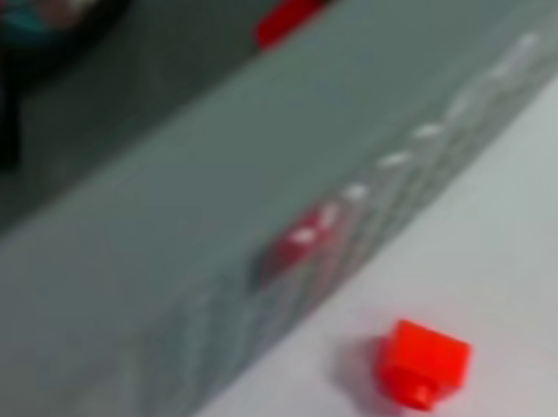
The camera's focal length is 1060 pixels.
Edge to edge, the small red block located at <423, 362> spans 1.7 centimeters.
